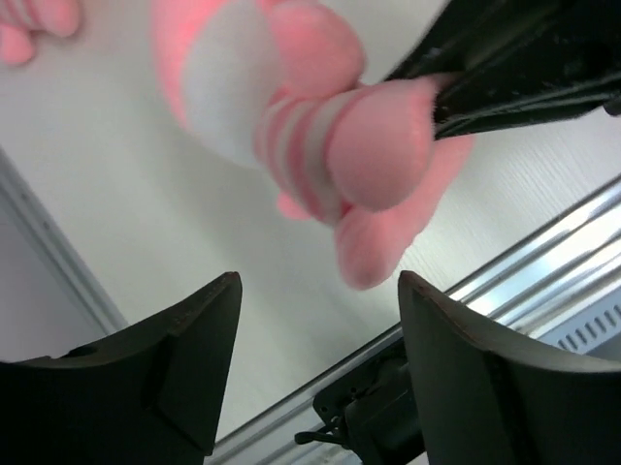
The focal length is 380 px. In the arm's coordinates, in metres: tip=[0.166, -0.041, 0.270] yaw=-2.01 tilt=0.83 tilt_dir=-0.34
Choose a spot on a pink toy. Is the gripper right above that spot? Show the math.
Pink toy: pixel (42, 18)
Going straight down, the gripper lands at: (348, 240)
Gap right in the picture ≈ -0.311 m
Gap up in the picture ≈ 0.231 m
Picture right, in the arm's axes = (cos(yaw), sin(yaw)) = (cos(-2.01), sin(-2.01)) = (-0.425, -0.905)
Picture up, in the arm's axes = (-sin(yaw), cos(yaw)) = (0.905, -0.425)
Move = gap right * picture right + gap up * picture up = -0.311 * (-0.425, -0.905) + 0.231 * (0.905, -0.425) = (0.341, 0.183) m
Goal = tip + move = (0.166, -0.041) + (0.341, 0.183) = (0.507, 0.142) m
Distance to move = sqrt(0.341^2 + 0.183^2) = 0.387 m
Lined up (within 0.02 m)? 0.387 >= 0.02, so no
